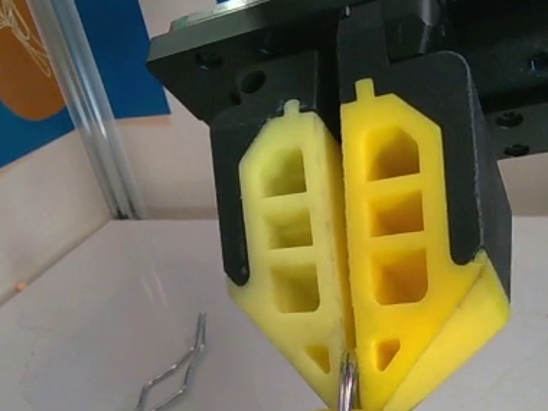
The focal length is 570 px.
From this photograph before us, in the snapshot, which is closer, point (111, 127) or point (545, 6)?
point (545, 6)

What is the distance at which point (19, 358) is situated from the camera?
57.3 centimetres

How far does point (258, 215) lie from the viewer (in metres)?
0.117

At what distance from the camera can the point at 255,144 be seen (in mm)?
120

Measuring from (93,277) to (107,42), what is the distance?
0.328 metres

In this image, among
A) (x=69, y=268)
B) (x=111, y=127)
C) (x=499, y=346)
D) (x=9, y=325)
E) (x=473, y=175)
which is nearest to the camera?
(x=473, y=175)

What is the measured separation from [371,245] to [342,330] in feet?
0.056

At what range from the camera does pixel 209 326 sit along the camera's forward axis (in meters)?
0.548

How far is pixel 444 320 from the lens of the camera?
98 millimetres

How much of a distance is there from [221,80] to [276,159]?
34 mm

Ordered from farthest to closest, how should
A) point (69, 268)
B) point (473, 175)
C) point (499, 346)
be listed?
point (69, 268)
point (499, 346)
point (473, 175)

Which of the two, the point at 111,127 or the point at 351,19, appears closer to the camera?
the point at 351,19

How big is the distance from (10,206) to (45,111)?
5.58 inches

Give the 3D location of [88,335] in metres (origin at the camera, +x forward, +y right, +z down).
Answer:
(0.583, -0.184, 0.130)

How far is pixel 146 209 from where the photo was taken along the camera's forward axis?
91.7 centimetres

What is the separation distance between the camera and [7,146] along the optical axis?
74.9cm

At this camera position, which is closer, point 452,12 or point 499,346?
point 452,12

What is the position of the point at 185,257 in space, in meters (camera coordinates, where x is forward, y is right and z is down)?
(0.693, -0.105, 0.063)

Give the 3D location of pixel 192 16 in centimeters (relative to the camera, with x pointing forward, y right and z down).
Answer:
(14.2, -1.9, -4.5)

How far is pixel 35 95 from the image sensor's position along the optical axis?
2.596 feet

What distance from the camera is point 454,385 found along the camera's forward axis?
1.336 feet

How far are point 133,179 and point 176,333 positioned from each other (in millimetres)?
400

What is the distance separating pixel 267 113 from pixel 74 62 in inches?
30.36
